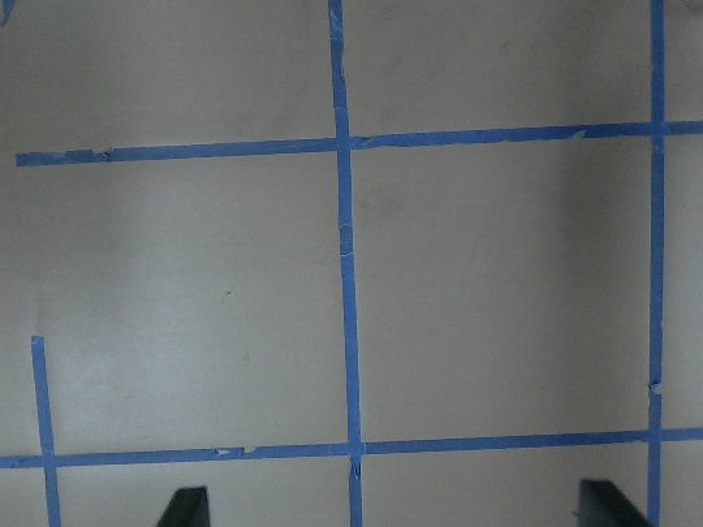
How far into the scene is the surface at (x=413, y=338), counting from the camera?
47.5 centimeters.
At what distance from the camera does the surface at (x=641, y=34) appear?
45.8 centimeters.
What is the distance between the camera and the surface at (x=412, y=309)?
47.3 centimeters.
